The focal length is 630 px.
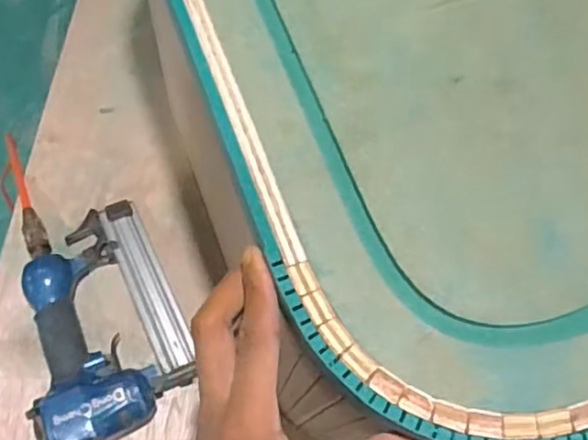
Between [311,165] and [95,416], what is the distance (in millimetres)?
369

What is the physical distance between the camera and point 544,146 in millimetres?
339

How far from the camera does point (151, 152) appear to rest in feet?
2.37

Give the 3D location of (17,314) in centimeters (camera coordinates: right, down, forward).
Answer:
(-28.4, 9.8, 64.8)

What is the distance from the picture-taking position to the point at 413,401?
29.0cm

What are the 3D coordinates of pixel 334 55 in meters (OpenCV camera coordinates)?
(0.023, -0.093, 0.358)

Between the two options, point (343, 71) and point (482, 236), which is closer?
point (482, 236)

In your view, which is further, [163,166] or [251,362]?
[163,166]

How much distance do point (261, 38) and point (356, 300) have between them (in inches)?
6.22

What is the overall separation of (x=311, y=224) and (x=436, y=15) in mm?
150

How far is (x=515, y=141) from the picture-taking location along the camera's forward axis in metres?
0.34

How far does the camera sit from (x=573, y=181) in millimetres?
333

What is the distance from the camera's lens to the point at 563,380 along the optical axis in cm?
29.6

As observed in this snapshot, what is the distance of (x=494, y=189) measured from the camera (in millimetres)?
330

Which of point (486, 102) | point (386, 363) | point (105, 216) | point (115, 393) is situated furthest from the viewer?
point (105, 216)

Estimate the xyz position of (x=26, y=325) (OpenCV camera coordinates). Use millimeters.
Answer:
(-276, 109, 648)

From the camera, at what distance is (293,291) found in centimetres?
30.5

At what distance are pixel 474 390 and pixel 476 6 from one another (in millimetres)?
217

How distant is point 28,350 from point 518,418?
51.8 centimetres

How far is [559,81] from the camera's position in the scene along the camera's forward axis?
0.35 metres

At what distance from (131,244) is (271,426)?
0.41 meters

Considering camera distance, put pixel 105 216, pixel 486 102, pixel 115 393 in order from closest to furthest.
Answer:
pixel 486 102, pixel 115 393, pixel 105 216

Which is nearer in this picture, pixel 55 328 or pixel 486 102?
pixel 486 102
